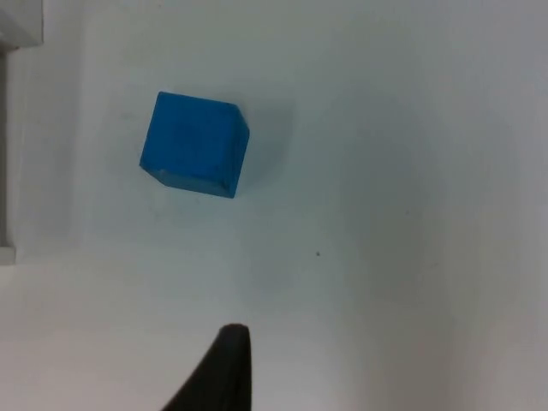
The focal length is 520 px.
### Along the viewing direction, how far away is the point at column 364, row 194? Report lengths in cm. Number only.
34.5

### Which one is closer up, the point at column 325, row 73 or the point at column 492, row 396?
point at column 492, row 396

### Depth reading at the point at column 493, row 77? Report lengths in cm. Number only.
34.9

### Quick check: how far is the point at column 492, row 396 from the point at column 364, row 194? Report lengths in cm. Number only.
14.4

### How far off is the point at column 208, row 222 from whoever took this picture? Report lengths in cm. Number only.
35.4

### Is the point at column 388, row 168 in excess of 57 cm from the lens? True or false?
False.

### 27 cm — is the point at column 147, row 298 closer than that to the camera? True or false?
False.

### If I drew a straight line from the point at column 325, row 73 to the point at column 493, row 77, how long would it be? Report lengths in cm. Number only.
11.1

